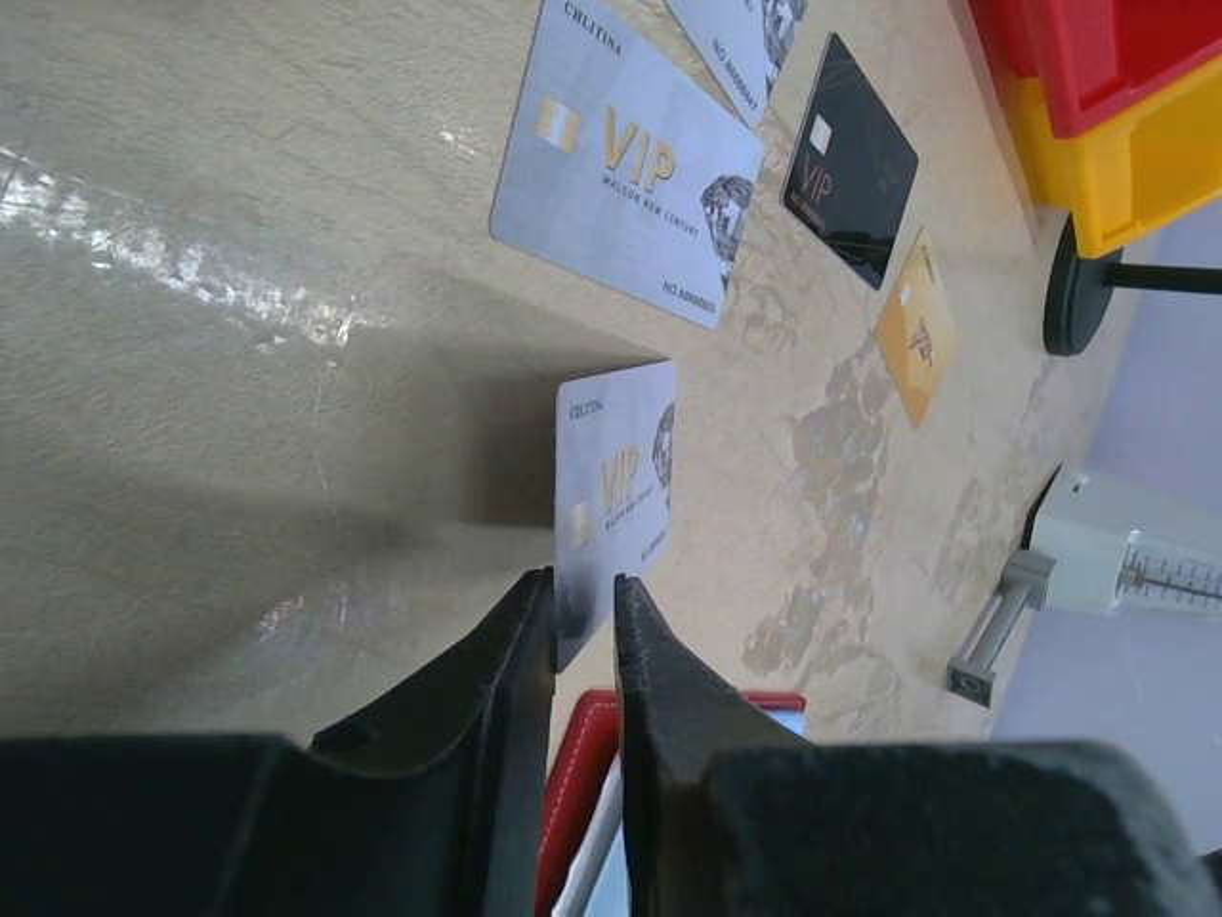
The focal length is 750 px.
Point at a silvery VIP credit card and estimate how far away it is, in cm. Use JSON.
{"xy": [631, 170], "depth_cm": 17.3}
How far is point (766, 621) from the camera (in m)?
0.288
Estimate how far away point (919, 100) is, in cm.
27.2
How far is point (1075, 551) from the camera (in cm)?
58.4
